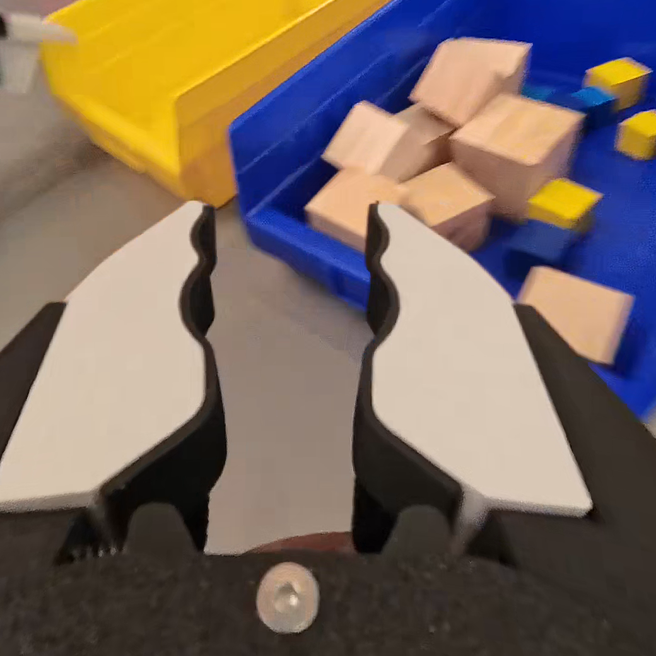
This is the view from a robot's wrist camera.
point (226, 529)/point (180, 222) closer to camera: point (180, 222)
front-most of point (180, 236), point (594, 510): point (594, 510)
point (376, 15) distance from viewpoint (millimetres): 288
dist point (180, 236) to point (180, 222) (millimetres): 7
